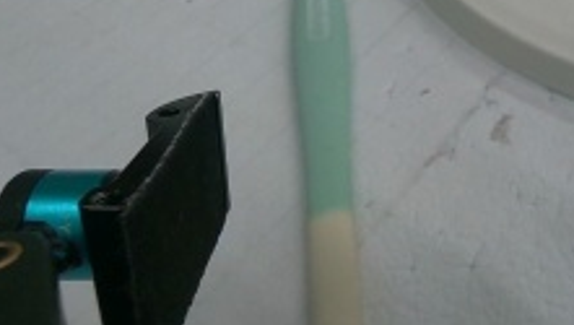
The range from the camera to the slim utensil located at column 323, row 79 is 0.17 meters.
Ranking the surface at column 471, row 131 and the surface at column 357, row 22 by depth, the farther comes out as the surface at column 357, row 22.
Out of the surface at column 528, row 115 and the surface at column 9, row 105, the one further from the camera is the surface at column 9, row 105.
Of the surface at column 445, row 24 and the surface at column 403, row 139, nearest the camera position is the surface at column 403, row 139.
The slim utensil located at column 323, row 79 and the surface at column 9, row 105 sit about 0.10 meters from each other.
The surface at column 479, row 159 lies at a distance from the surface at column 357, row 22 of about 0.07 meters.
